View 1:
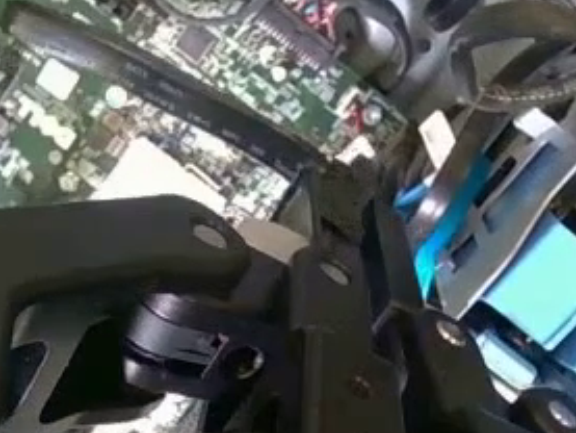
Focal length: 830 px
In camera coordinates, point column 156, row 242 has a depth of 10cm.
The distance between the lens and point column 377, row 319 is 13cm.
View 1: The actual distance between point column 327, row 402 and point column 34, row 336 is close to 3cm.
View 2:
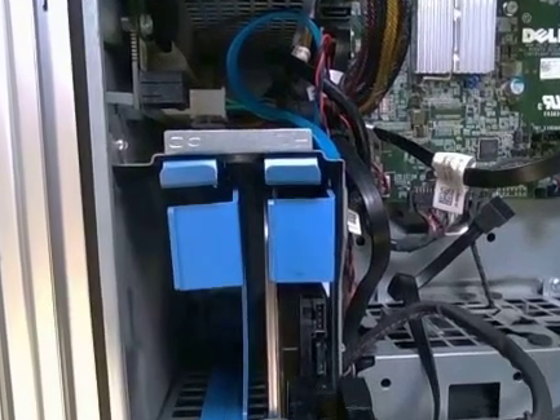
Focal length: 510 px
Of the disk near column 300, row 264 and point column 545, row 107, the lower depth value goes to the disk near column 300, row 264.
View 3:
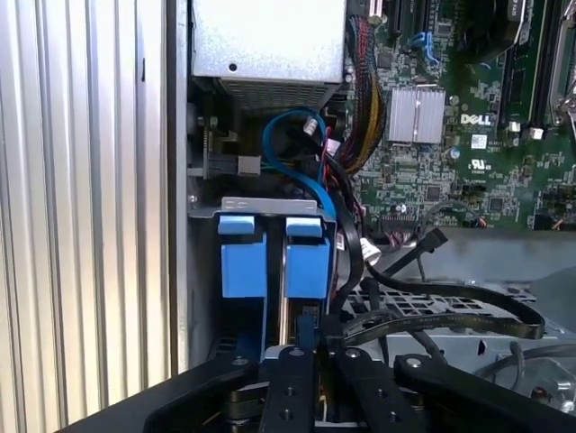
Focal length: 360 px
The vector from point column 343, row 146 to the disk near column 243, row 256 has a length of 11cm.
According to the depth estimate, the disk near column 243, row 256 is 17cm from the camera.
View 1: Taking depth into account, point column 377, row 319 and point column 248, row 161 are 21cm apart.
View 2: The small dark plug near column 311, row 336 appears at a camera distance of 16cm.
